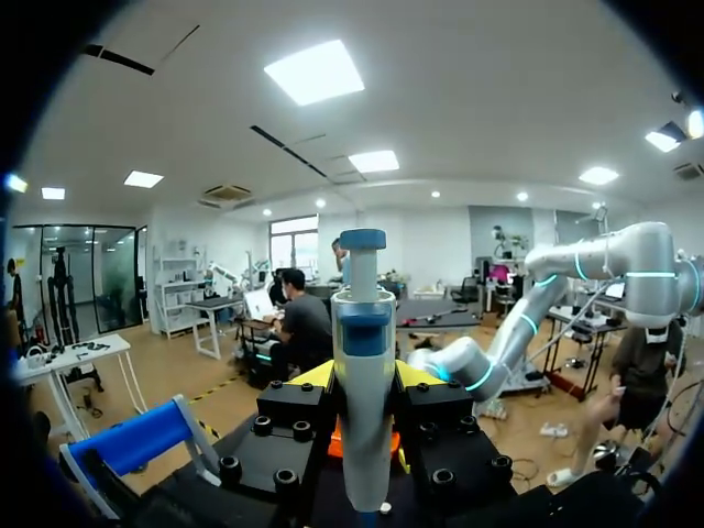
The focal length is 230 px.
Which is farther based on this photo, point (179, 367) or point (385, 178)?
point (385, 178)

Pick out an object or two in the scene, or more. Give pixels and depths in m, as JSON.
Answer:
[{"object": "pipette", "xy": [365, 331], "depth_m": 0.088}]

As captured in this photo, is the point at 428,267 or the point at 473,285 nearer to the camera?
the point at 473,285

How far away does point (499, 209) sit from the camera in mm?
4679

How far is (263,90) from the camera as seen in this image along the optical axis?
1.31 meters

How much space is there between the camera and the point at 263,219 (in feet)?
18.50

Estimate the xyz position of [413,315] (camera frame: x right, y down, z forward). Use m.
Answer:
(0.445, 0.357, 2.062)

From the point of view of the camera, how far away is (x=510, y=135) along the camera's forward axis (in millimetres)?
1908

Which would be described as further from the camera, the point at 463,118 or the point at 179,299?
the point at 179,299

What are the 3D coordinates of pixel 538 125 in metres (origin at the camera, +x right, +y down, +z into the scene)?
(1.832, -1.573, 1.543)

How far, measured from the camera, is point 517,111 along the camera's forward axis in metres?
1.45

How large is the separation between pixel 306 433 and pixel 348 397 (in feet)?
0.10

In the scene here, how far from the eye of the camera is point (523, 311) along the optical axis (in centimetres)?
51.0

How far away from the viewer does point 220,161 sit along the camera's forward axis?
92.36 inches

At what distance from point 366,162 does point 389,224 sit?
243.3 cm

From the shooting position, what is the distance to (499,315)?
4113mm

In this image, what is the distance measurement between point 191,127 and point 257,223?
15.105 ft

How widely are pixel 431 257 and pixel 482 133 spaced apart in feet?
10.79
